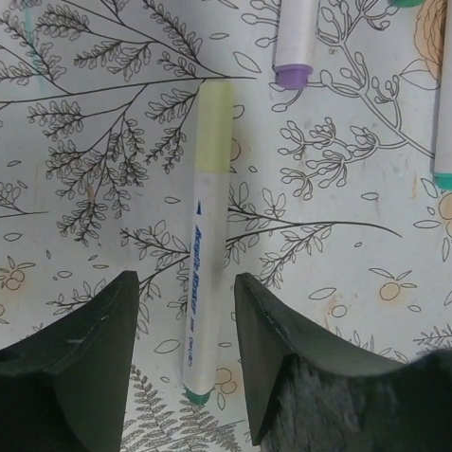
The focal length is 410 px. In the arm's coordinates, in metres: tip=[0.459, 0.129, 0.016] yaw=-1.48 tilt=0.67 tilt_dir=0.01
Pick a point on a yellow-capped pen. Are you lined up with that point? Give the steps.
Yellow-capped pen: pixel (201, 238)
Spot straight below the gripper: (185, 274)
Error right in the image ≈ 0.006 m
Error up in the image ≈ 0.014 m
Image right, in the arm's axes = (cos(yaw), sin(yaw)) = (cos(-1.48), sin(-1.48)) = (0.091, -0.996)
Image up, in the arm's axes = (-sin(yaw), cos(yaw)) = (0.996, 0.091)
Move = error right × image right + error up × image up = 0.006 × (0.091, -0.996) + 0.014 × (0.996, 0.091) = (0.014, -0.005) m
Goal = tip + move = (0.459, 0.129) + (0.014, -0.005) = (0.473, 0.124) m
Length of the move = √(0.014² + (-0.005)²) = 0.015 m
Lined up (within 0.02 m)? 0.015 < 0.02, so yes
